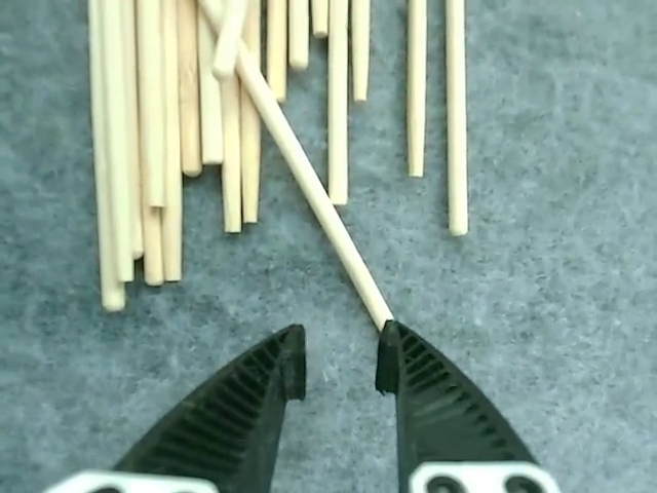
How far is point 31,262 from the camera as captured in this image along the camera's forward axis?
0.464 ft

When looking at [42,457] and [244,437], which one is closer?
[244,437]

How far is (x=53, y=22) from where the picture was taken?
0.15m

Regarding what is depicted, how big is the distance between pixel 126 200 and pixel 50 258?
31 mm

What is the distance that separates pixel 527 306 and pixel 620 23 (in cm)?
11.2

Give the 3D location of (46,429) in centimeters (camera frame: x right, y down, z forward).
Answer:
(-8.7, 5.5, 13.8)

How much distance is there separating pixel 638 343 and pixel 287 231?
12.9cm

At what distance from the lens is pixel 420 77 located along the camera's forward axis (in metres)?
0.16

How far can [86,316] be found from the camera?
143mm

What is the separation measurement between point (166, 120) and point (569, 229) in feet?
0.46

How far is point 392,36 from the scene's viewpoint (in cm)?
16.0

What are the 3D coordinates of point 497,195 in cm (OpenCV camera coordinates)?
(5.6, -1.8, 16.1)

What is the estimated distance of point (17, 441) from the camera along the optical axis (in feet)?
0.45

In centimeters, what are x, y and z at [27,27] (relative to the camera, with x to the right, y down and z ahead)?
(-9.8, -7.0, 14.5)

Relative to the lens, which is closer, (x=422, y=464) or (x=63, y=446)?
(x=422, y=464)

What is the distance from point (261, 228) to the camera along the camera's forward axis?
151 millimetres

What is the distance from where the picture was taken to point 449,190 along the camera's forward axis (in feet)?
0.52

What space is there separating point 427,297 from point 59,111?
0.433 ft

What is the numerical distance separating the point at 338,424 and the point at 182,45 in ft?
0.43

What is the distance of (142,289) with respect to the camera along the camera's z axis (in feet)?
0.48
